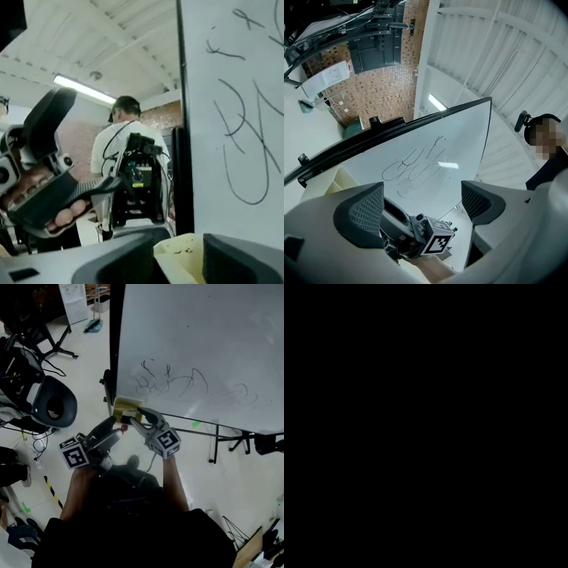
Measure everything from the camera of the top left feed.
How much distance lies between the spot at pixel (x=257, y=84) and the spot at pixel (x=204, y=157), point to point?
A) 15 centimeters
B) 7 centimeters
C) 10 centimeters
C) 10 centimeters

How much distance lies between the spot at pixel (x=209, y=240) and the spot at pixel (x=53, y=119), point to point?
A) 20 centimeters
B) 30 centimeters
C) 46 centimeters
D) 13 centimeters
A) 20 centimeters

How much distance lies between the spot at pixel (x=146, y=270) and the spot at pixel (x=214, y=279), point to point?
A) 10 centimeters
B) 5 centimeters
B) 5 centimeters

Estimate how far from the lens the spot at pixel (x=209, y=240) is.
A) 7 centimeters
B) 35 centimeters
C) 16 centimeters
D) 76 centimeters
A) 7 centimeters

